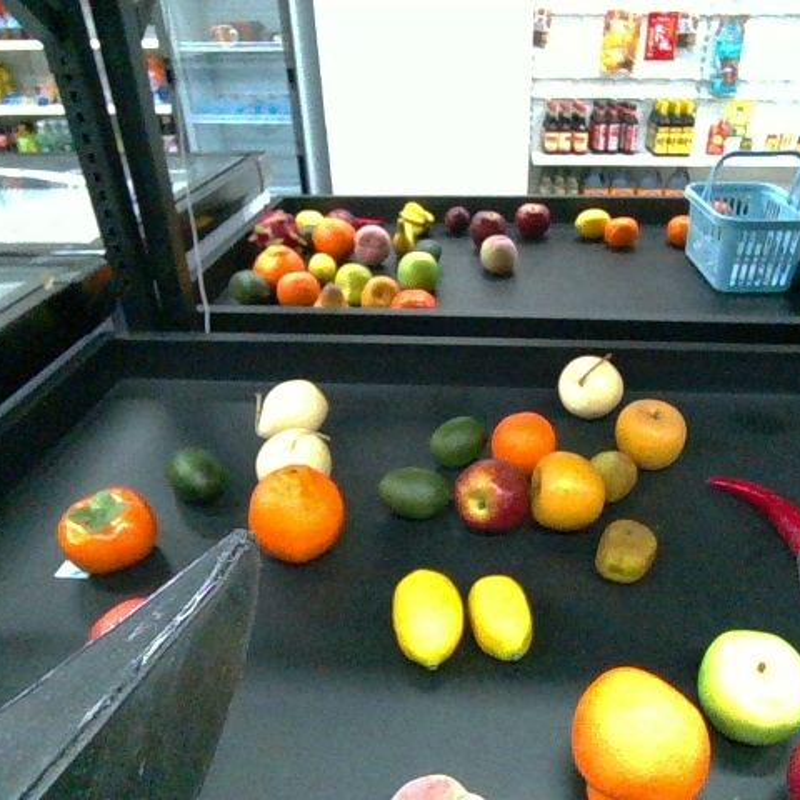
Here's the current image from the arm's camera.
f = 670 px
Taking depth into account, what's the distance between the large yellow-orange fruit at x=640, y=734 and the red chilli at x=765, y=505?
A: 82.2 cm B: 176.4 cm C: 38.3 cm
C
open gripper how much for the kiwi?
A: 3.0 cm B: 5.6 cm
B
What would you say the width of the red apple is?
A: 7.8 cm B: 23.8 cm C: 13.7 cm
A
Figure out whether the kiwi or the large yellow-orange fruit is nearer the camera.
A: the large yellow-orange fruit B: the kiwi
A
